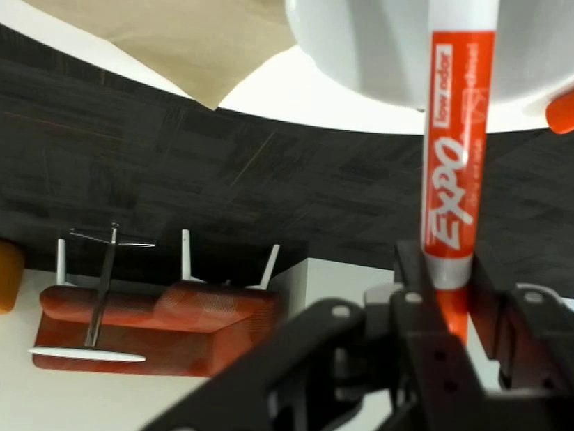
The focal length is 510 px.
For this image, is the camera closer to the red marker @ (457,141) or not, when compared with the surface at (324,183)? yep
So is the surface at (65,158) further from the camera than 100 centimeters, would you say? yep
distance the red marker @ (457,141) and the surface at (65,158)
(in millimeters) roughly 2543 millimeters
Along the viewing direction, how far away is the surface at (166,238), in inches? roughly 144.1 inches
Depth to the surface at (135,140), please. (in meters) roughly 2.174 meters
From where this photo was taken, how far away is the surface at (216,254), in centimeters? roughly 393.7 centimeters
